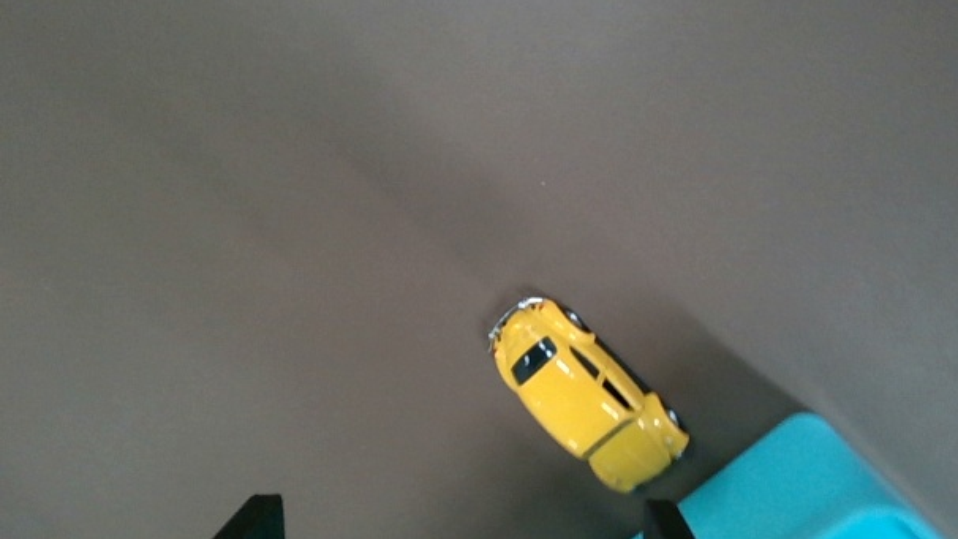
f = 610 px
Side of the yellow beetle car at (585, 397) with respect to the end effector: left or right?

Right

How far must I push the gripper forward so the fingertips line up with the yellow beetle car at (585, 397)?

0.124 m

